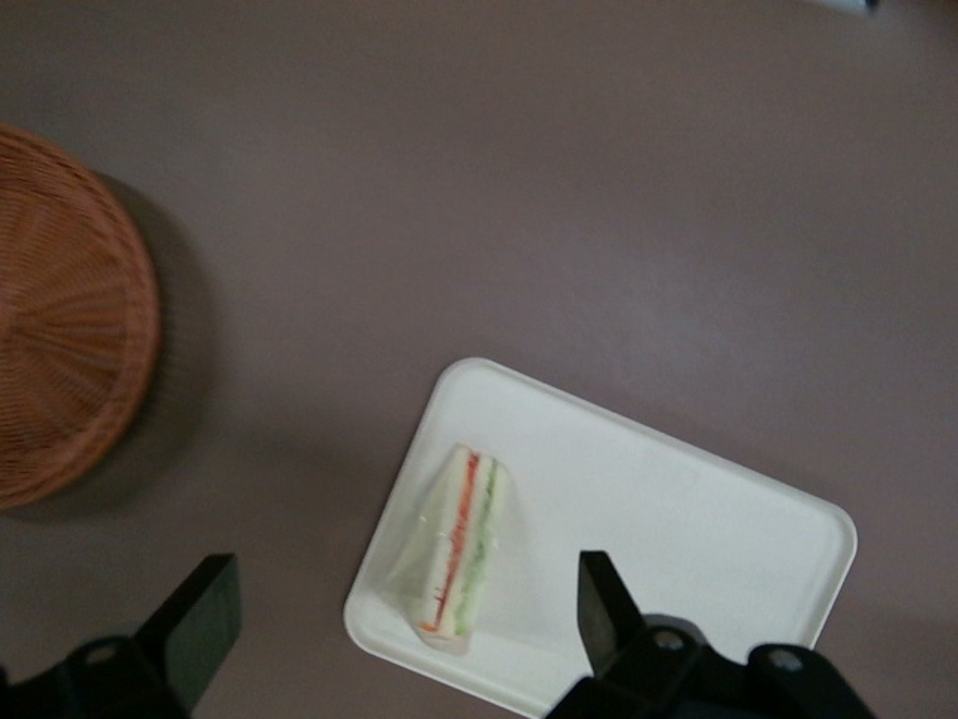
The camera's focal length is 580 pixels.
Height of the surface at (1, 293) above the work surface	1.6 cm.
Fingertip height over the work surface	32.6 cm.
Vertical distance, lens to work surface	48.9 cm.
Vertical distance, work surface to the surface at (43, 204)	1.6 cm.
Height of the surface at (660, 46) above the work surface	0.0 cm.
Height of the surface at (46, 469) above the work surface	4.4 cm.
